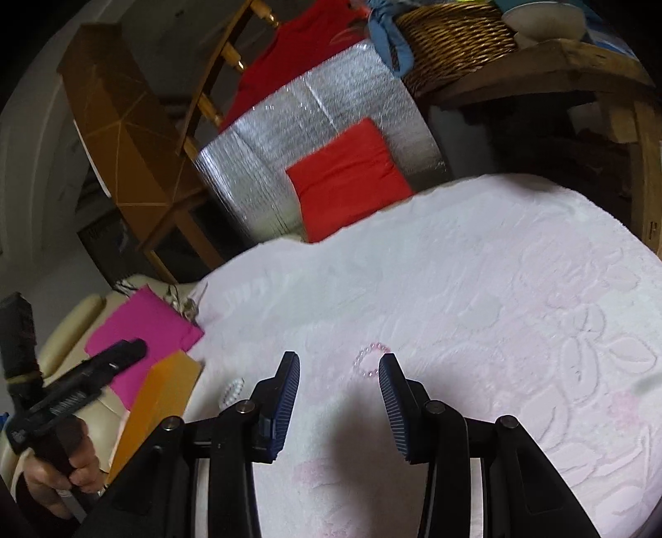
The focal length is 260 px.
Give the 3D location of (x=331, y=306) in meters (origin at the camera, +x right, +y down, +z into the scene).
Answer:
(-0.006, 0.024, 0.406)

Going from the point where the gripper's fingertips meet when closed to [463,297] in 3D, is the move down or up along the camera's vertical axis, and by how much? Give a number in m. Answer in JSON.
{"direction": "up", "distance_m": 0.030}

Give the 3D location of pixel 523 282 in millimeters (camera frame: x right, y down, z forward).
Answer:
(210, -11, 229)

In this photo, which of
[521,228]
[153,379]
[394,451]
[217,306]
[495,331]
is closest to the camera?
[394,451]

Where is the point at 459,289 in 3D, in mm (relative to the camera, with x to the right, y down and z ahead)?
(150, -3, 282)

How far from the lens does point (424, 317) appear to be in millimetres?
281

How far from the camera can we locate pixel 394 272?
386mm

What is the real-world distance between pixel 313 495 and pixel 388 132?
3.511 feet

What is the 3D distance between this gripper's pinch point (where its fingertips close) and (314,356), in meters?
0.210

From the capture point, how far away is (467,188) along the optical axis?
485 mm

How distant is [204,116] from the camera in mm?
961

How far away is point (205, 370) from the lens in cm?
49.2

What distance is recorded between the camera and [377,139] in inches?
32.11

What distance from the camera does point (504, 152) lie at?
0.740 metres

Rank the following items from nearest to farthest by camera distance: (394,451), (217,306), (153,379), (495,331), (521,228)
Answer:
(394,451) < (495,331) < (521,228) < (153,379) < (217,306)

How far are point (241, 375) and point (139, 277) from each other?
1140 millimetres

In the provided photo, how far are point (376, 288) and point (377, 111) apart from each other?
2.654ft

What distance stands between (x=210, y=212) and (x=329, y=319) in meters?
1.058

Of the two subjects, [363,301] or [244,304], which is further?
[244,304]

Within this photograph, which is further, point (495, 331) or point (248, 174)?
point (248, 174)

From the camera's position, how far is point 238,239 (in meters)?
1.235

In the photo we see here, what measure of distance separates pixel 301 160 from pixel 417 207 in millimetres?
609

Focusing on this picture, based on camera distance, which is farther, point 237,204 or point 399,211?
point 237,204

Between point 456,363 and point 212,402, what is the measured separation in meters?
0.395

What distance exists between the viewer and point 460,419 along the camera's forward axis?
0.068m

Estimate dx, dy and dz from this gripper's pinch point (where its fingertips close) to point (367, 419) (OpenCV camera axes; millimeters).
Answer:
(29, 83, 88)

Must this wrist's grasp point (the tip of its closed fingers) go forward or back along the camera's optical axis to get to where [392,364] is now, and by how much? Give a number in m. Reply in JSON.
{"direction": "back", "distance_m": 0.023}
